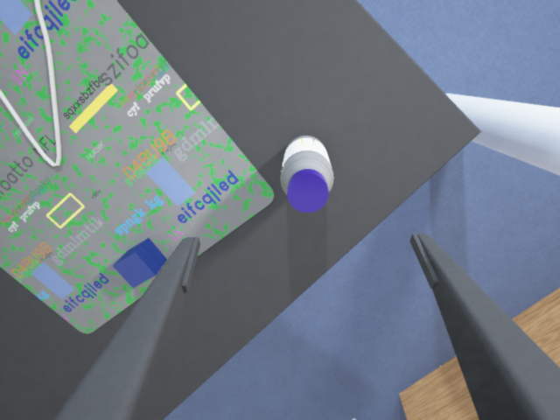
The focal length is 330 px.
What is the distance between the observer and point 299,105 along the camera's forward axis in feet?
1.056

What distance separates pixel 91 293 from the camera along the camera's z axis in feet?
1.394

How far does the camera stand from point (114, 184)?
1.194 ft

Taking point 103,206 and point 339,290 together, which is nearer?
point 103,206

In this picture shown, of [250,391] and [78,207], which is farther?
[250,391]

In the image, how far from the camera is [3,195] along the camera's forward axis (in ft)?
1.237

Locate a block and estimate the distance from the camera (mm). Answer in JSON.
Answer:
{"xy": [140, 262], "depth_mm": 361}

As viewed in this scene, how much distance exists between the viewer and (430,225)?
101.7 cm

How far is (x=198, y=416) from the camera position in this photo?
142.2 cm

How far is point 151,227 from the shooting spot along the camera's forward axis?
1.255ft

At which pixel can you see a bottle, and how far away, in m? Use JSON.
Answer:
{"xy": [306, 174], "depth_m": 0.230}

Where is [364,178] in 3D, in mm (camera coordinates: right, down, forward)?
(90, -33, 347)

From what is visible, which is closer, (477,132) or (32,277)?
(477,132)

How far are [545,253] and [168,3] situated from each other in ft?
4.064

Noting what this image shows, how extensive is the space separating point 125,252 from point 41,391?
0.313 meters

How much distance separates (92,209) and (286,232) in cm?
22.7

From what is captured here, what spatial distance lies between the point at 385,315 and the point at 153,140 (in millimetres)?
1061

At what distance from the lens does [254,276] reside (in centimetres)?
40.2

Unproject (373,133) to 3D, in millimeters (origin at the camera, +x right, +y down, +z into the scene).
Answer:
(94, -77, 328)
